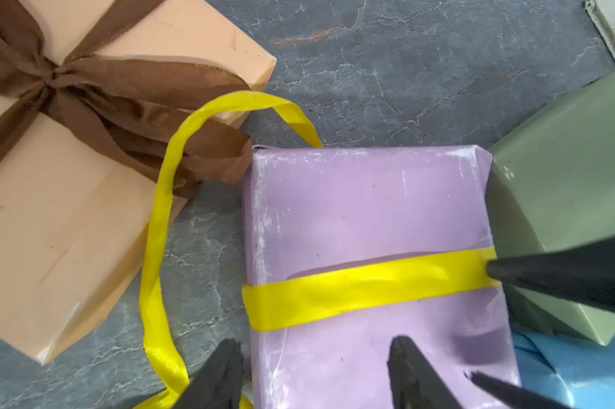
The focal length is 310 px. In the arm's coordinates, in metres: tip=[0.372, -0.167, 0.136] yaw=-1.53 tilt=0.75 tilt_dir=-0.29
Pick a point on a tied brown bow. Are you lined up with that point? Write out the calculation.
Tied brown bow: at (120, 102)
Spot straight below the gripper: (282, 329)
Error right in the picture ≈ -0.076 m
Error up in the picture ≈ 0.093 m
Picture right, in the arm's axes = (cos(yaw), sin(yaw)) = (cos(-1.53), sin(-1.53)) = (0.041, -0.999)
Picture up, in the arm's axes = (-sin(yaw), cos(yaw)) = (0.999, 0.041)
Move = error right × picture right + error up × picture up = -0.076 × (0.041, -0.999) + 0.093 × (0.999, 0.041) = (0.090, 0.080) m
Goal = tip + move = (0.372, -0.167) + (0.090, 0.080) = (0.462, -0.087) m
Length of the move = √(0.090² + 0.080²) = 0.120 m
Lined up (within 0.02 m)? 0.120 ≥ 0.02, so no
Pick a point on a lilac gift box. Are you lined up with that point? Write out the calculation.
Lilac gift box: at (337, 207)
Spot straight below the gripper: (282, 329)
Error right in the picture ≈ 0.026 m
Error up in the picture ≈ 0.050 m
Picture right, in the arm's axes = (cos(yaw), sin(yaw)) = (cos(-1.53), sin(-1.53)) = (0.041, -0.999)
Picture up, in the arm's axes = (-sin(yaw), cos(yaw)) = (0.999, 0.041)
Move = error right × picture right + error up × picture up = 0.026 × (0.041, -0.999) + 0.050 × (0.999, 0.041) = (0.051, -0.024) m
Goal = tip + move = (0.372, -0.167) + (0.051, -0.024) = (0.423, -0.191) m
Length of the move = √(0.051² + (-0.024)²) = 0.056 m
Lined up (within 0.02 m)? 0.056 ≥ 0.02, so no
